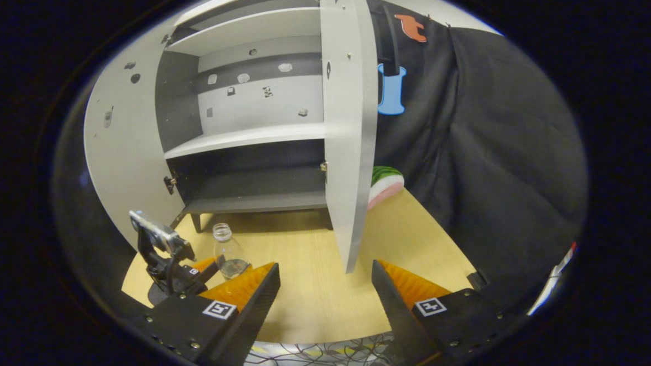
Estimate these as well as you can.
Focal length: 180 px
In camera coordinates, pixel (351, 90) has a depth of 0.170 metres.
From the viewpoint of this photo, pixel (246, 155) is 0.685 metres away.
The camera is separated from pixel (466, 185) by 0.764 metres.
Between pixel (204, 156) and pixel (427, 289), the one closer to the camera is pixel (427, 289).
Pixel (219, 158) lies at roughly 0.669 metres from the camera.
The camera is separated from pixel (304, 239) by 0.551 metres.
